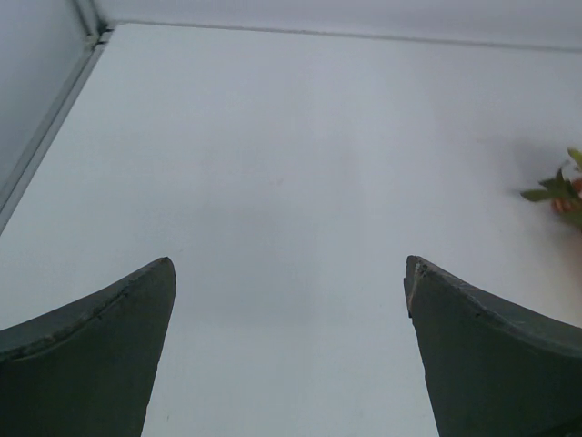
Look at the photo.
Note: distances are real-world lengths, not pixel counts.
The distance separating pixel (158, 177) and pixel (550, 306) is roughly 37 cm.
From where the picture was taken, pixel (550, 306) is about 32 cm away.
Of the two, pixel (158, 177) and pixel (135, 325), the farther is pixel (158, 177).
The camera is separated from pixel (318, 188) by 38 cm.
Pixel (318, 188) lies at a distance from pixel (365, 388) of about 18 cm.
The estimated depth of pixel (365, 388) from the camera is 28 cm.
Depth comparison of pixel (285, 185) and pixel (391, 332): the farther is pixel (285, 185).
